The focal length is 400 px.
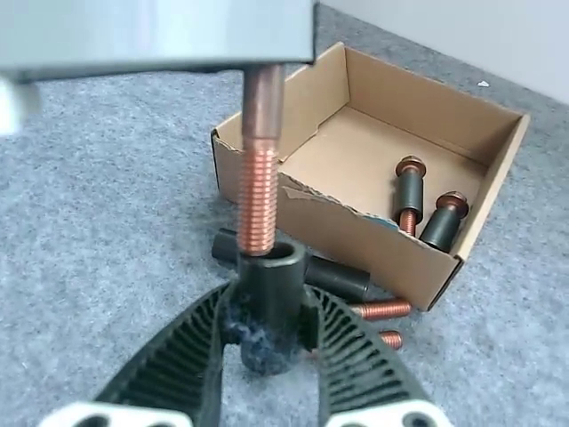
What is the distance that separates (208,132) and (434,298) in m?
0.210

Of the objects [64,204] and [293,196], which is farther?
[64,204]

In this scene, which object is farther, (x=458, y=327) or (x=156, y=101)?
(x=156, y=101)

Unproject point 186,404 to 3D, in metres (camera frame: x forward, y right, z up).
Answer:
(0.077, -0.021, -0.037)

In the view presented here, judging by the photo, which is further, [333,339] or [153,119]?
[153,119]

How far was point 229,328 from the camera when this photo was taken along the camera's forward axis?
0.346 ft

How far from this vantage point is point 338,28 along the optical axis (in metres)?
0.473

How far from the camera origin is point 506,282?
242 millimetres

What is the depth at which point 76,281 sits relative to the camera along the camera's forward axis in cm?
22.0

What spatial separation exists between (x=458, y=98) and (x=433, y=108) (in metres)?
0.020

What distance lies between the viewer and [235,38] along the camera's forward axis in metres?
0.071

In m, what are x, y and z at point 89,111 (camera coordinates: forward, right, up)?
(0.327, -0.166, 0.083)

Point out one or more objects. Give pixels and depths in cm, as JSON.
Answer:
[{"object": "black sleeve", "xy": [265, 338], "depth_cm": 10.5}]

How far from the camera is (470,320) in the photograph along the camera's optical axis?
223 millimetres

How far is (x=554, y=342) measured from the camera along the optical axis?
21.7cm

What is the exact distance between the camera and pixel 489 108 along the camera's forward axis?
0.942ft

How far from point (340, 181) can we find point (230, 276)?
0.361 ft

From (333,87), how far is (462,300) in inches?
7.43
